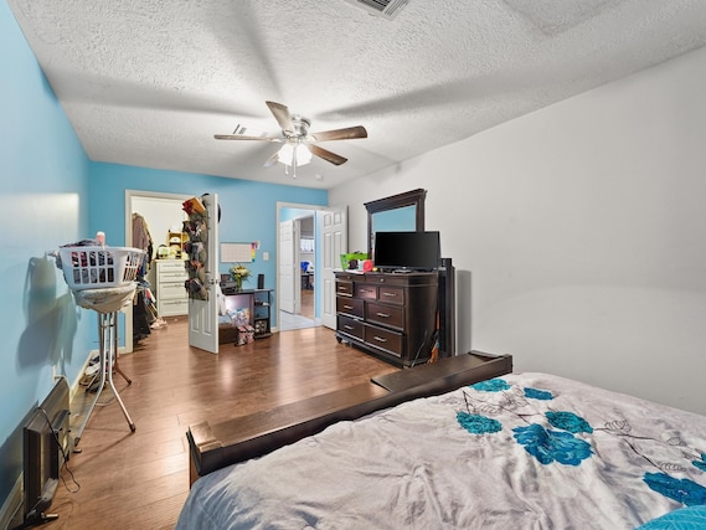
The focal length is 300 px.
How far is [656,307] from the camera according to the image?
2.04 m

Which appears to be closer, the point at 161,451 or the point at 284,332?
the point at 161,451

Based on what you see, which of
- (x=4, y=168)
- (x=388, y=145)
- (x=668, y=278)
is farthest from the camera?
(x=388, y=145)

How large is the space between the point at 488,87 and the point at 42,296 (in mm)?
3413

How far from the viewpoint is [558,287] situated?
2.53 metres

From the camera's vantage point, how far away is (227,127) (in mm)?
2810

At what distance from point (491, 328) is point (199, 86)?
10.8ft

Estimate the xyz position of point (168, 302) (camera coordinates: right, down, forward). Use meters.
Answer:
(-3.77, 0.75, 5.92)

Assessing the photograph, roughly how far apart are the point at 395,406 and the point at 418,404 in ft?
0.37

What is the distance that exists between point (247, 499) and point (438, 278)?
283cm

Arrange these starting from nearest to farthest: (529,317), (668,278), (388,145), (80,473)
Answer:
(80,473)
(668,278)
(529,317)
(388,145)

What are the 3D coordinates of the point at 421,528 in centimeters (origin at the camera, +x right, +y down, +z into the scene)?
(14, 55, 63)

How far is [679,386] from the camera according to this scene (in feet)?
6.38

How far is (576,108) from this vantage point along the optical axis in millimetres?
2413

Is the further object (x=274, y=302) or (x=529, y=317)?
(x=274, y=302)

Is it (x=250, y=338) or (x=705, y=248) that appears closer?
(x=705, y=248)

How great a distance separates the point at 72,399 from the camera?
7.99 ft

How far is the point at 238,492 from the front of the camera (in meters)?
0.72

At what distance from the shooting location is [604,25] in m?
1.70

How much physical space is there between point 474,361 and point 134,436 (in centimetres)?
226

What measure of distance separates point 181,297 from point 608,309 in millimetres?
6612

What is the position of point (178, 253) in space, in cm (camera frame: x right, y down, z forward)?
(-377, -24, 626)

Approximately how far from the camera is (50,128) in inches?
80.3
